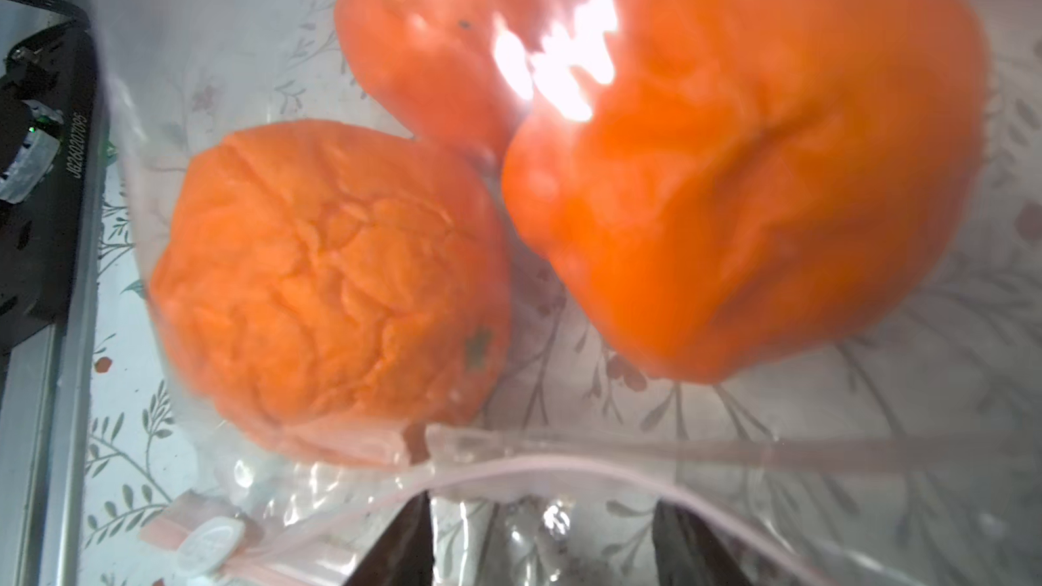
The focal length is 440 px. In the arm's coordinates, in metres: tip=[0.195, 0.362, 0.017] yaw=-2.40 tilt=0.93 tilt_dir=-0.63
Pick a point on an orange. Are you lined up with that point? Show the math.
Orange: at (748, 204)
Where the gripper would land, going straight down: (564, 520)
Offset right in the picture ≈ 0.041 m
Offset up in the picture ≈ 0.041 m
Picture right, in the arm's axes = (cos(yaw), sin(yaw)) = (cos(-2.40), sin(-2.40)) = (-0.737, -0.675)
Picture up, in the arm's axes = (-sin(yaw), cos(yaw)) = (0.675, -0.737)
Move = offset right × picture right + offset up × picture up = 0.041 × (-0.737, -0.675) + 0.041 × (0.675, -0.737) = (-0.003, -0.058) m
New position = tip + move = (0.195, 0.362) + (-0.003, -0.058) = (0.192, 0.304) m
Length of the move = √((-0.003)² + (-0.058)²) = 0.058 m
Lined up (within 0.02 m)? 0.058 ≥ 0.02, so no
